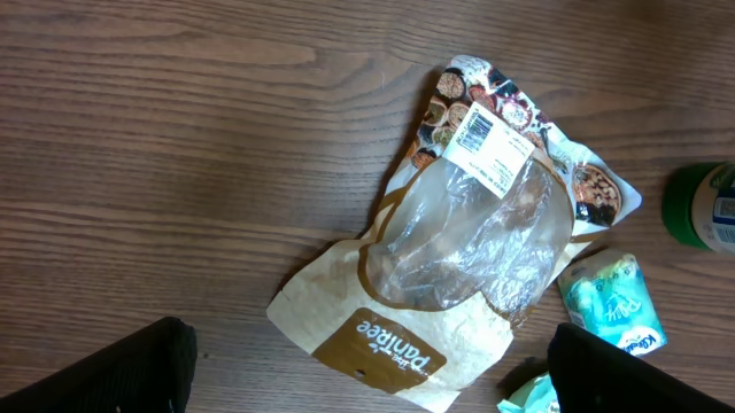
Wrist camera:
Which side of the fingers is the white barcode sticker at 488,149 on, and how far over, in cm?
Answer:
For the white barcode sticker at 488,149: 7.1 centimeters right.
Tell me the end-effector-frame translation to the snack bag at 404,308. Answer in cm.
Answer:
The fingertips will meet the snack bag at 404,308 after a gripper-frame move of 2.2 centimeters right, 8.0 centimeters down and 10.4 centimeters forward.
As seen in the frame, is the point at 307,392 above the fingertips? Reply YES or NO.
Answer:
NO.
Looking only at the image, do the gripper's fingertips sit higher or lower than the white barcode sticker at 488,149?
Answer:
In the image, the gripper's fingertips appear lower than the white barcode sticker at 488,149.
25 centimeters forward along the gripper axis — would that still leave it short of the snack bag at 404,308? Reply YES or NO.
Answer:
NO
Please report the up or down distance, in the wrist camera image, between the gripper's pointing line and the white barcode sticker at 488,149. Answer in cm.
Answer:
Approximately 0.6 centimeters up.
